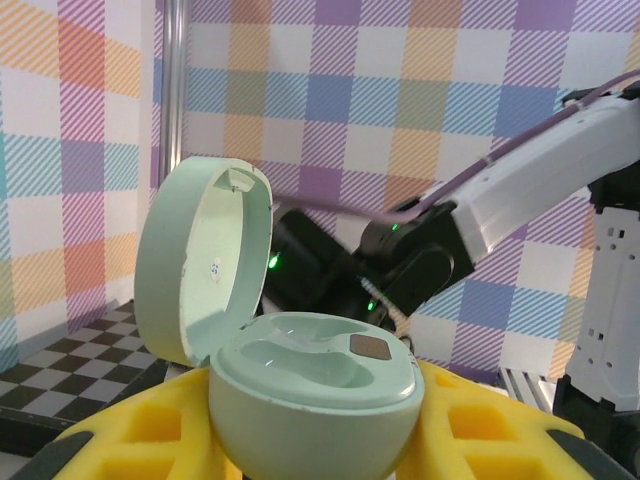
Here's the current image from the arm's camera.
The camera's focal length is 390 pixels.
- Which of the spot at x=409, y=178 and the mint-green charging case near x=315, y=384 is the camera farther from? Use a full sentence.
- As for the spot at x=409, y=178 and the mint-green charging case near x=315, y=384, the farther away is the spot at x=409, y=178.
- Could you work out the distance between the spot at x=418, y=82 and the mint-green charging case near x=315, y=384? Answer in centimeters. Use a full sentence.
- The segment joining the spot at x=418, y=82 and the mint-green charging case near x=315, y=384 has a length of 75.1 cm.
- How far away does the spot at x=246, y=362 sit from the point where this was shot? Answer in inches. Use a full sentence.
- The camera is separated from the spot at x=246, y=362 by 2.6 in.
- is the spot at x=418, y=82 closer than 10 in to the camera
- No.
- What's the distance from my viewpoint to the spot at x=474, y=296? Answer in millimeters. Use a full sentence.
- From the viewpoint of this photo, the spot at x=474, y=296 is 745 mm away.
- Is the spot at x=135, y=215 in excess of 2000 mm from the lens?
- No.
